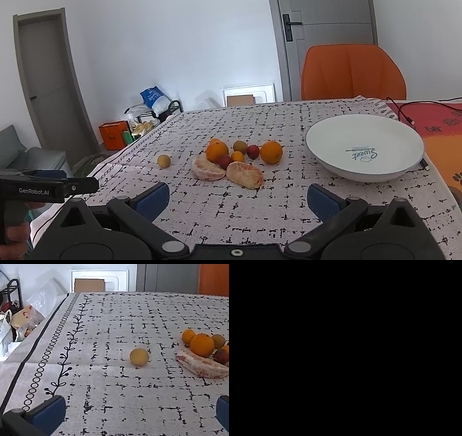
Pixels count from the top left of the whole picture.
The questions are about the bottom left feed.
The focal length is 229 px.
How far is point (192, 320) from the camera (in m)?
0.485
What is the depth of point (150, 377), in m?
0.317
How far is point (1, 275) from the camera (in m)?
1.585
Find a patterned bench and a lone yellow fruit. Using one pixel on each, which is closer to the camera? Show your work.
Patterned bench: pixel (113, 328), depth ≈ 43.6 cm
Lone yellow fruit: pixel (139, 357), depth ≈ 33.3 cm
Compare the depths: 33.3 < 43.6
Closer: lone yellow fruit
